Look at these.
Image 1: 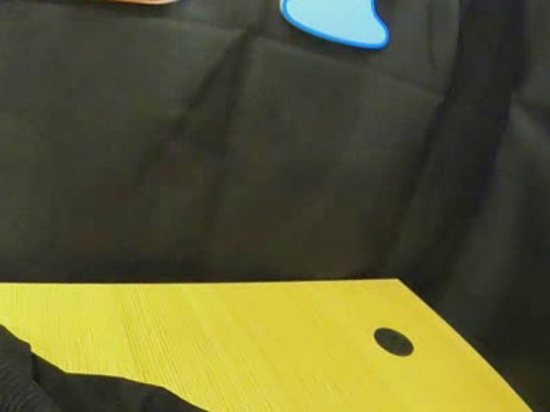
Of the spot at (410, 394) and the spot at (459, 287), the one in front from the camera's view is the spot at (410, 394).
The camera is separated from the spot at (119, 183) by four hundred fifty-five millimetres.
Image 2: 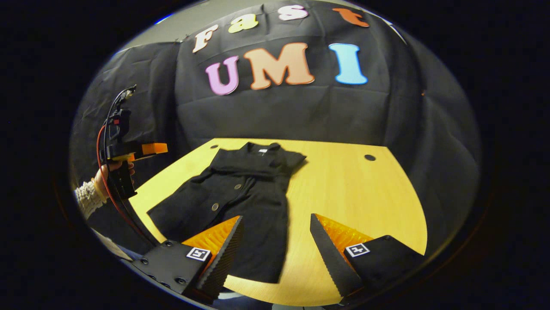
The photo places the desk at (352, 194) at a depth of three hundred fifty-one millimetres.
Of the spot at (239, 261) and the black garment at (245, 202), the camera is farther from the black garment at (245, 202).
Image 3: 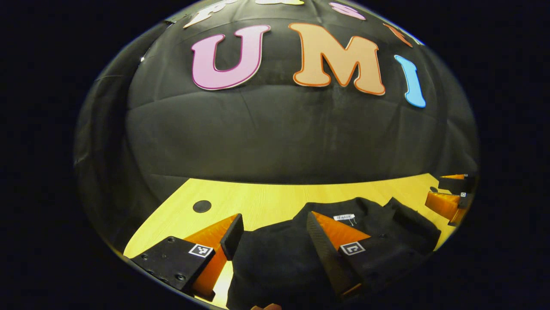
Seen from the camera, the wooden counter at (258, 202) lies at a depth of three hundred thirty millimetres.
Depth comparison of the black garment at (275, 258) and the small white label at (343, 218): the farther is the small white label.
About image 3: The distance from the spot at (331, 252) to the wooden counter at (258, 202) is two hundred eighty-four millimetres.
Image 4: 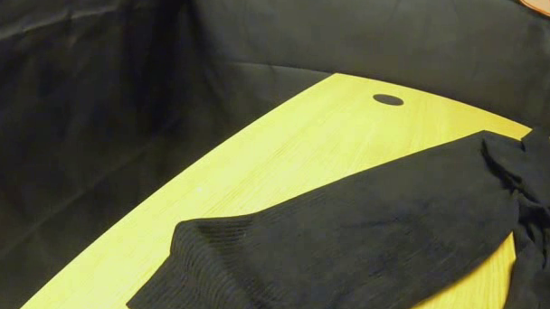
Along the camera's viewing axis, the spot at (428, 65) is five hundred forty-one millimetres out.
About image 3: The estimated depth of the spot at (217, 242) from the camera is seventy-six millimetres.
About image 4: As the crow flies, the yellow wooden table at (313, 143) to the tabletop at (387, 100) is two hundred thirty-seven millimetres.
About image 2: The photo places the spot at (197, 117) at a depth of nine hundred thirty-two millimetres.
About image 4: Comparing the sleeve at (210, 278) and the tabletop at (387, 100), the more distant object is the tabletop.
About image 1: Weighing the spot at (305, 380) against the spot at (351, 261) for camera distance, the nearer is the spot at (305, 380).
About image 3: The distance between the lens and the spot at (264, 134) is three hundred ninety millimetres.
